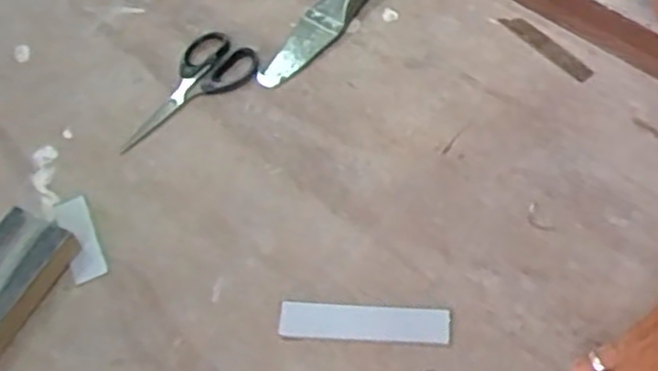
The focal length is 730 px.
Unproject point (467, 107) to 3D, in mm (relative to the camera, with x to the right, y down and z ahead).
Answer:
(106, -60, 560)

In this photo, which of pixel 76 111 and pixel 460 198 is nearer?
pixel 460 198

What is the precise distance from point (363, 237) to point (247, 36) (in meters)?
0.222

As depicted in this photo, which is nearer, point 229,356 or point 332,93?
point 229,356

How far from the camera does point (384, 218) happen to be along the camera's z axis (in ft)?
1.688

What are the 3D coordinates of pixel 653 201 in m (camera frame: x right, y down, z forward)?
(0.225, 0.011, 0.506)

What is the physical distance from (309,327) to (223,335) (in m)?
0.057

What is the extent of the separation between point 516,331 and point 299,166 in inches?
7.63

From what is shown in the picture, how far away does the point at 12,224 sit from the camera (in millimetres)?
514

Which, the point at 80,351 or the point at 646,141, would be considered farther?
the point at 646,141

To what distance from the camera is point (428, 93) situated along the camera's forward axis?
57.2 centimetres

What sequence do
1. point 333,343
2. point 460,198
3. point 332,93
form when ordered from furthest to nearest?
point 332,93
point 460,198
point 333,343

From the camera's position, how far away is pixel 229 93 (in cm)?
58.7

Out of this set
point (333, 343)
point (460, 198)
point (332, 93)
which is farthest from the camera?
point (332, 93)

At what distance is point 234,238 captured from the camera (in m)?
0.514

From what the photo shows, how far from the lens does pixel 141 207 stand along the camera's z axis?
538 millimetres

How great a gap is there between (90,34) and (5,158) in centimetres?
13.9

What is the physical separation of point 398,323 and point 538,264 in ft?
0.336

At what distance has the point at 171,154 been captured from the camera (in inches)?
22.16

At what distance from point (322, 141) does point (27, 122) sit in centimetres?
24.9

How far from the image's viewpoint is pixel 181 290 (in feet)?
1.619

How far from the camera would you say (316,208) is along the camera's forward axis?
1.709ft

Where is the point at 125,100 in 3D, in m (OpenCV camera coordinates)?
(-0.167, -0.070, 0.601)
